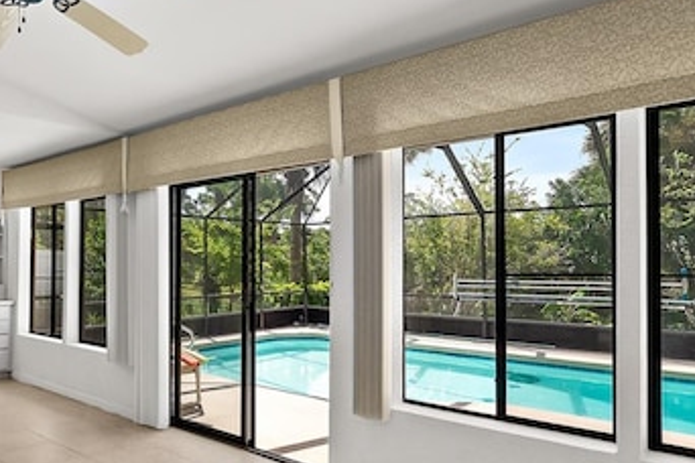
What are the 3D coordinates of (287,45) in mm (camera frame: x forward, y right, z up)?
(3448, -380, 1087)

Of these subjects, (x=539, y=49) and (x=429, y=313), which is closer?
(x=539, y=49)

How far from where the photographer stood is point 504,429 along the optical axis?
2996mm

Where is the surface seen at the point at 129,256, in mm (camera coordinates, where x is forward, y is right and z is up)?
(4980, -2019, -234)

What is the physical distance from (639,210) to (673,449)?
1.07 m

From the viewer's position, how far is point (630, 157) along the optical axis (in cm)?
279

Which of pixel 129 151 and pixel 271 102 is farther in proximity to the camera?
pixel 129 151

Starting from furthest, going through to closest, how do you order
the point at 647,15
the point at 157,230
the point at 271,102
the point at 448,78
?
the point at 157,230, the point at 271,102, the point at 448,78, the point at 647,15

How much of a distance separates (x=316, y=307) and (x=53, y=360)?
497 centimetres

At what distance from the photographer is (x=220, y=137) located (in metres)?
4.18

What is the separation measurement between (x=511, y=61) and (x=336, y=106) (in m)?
1.01

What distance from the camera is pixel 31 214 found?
645 centimetres

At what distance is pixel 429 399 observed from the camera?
3441 mm

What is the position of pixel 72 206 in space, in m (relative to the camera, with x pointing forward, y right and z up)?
(5.92, -3.04, 0.28)

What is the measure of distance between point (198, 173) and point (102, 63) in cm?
103

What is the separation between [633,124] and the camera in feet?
9.20

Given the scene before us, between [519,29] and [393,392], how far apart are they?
6.73 ft

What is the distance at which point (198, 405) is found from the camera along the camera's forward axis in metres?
4.95

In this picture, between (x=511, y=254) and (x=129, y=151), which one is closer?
(x=511, y=254)

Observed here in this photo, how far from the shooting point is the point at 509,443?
9.68 ft

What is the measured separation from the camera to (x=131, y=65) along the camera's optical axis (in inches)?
151

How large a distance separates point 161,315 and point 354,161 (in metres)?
2.34

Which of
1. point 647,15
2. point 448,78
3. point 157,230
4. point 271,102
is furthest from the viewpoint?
point 157,230
